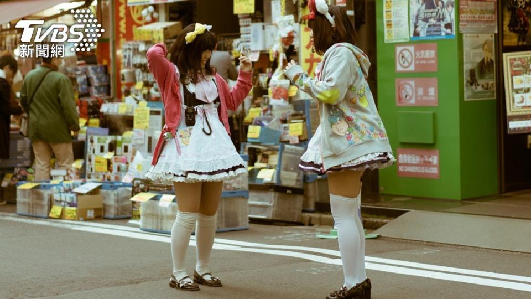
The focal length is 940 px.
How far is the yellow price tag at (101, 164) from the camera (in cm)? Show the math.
Edges: (101, 156), (101, 172)
Physical size ≈ 22.3 cm
Apparent size = 172 − 156 = 16 px
Depth = focal length × physical size / apparent size = 940 × 22.3 / 16 = 1310.1 cm
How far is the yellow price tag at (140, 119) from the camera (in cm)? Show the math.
Edges: (141, 106), (141, 129)
Physical size ≈ 30.6 cm
Apparent size = 129 − 106 = 23 px
Depth = focal length × physical size / apparent size = 940 × 30.6 / 23 = 1250.6 cm
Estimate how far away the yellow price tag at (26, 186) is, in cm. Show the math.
Edges: (17, 186), (37, 186)
Physical size ≈ 24.1 cm
Apparent size = 37 − 17 = 20 px
Depth = focal length × physical size / apparent size = 940 × 24.1 / 20 = 1132.7 cm
